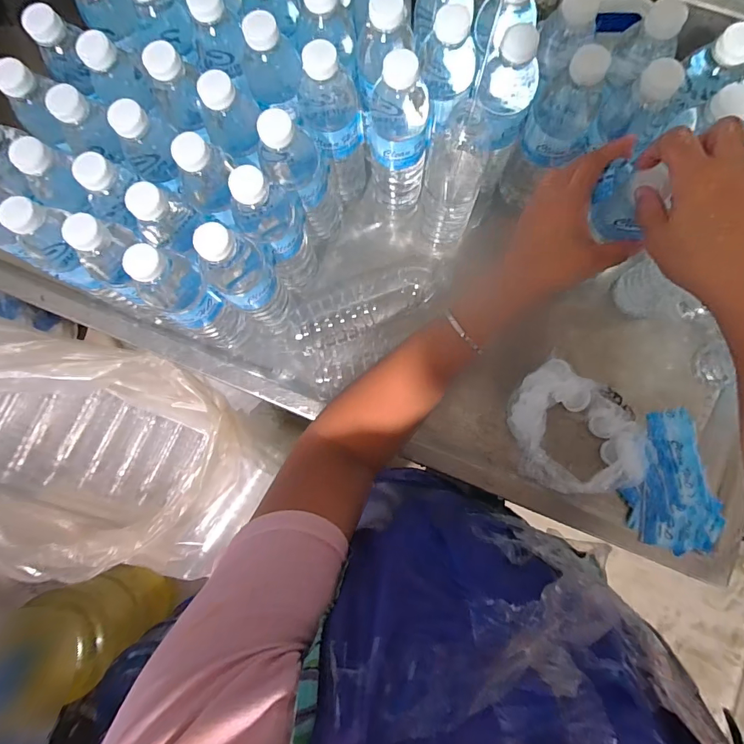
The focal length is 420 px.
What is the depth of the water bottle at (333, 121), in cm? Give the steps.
Opposite edges: (318, 39), (345, 202)
Actual size ≈ 18.4 cm
Size in pixels = sqrt((345 - 318)^2 + (202 - 39)^2) = 165 px
Distance = focal length * actual size / size in pixels = 420 * 18.4 / 165 = 46.8 cm
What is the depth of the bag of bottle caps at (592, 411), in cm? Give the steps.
Opposite edges: (507, 425), (644, 426)
Actual size ≈ 16.1 cm
Size in pixels = sqrt((644 - 507)^2 + (426 - 425)^2) = 137 px
Distance = focal length * actual size / size in pixels = 420 * 16.1 / 137 = 49.4 cm
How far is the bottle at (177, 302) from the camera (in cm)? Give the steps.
Opposite edges: (132, 245), (235, 347)
Actual size ≈ 15.8 cm
Size in pixels = sqrt((235 - 132)^2 + (347 - 245)^2) = 145 px
Distance = focal length * actual size / size in pixels = 420 * 15.8 / 145 = 45.8 cm
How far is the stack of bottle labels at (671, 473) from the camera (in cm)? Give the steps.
Opposite edges: (649, 413), (698, 553)
Actual size ≈ 17.5 cm
Size in pixels = sqrt((698 - 649)^2 + (553 - 413)^2) = 148 px
Distance = focal length * actual size / size in pixels = 420 * 17.5 / 148 = 49.7 cm
